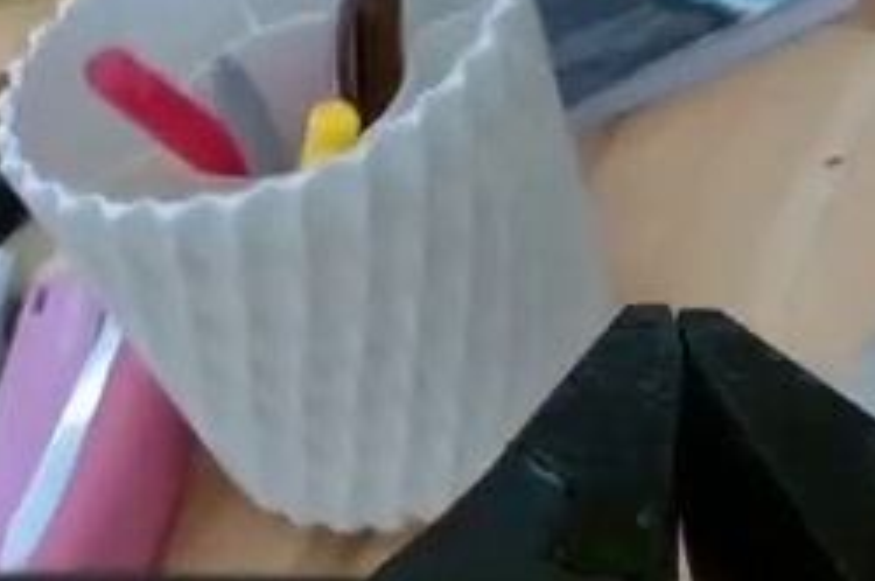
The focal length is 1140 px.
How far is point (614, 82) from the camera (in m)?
0.374
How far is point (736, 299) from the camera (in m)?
0.313
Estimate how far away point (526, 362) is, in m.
0.259
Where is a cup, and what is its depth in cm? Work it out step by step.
Position in the image: (358, 302)
Endpoints: (136, 341), (543, 38)
Span in pixels = √((543 - 136)² + (341 - 38)²) = 507 px
True span ≈ 10.5 cm
Depth = focal length × true span / span in pixels = 1140 × 10.5 / 507 = 23.6 cm
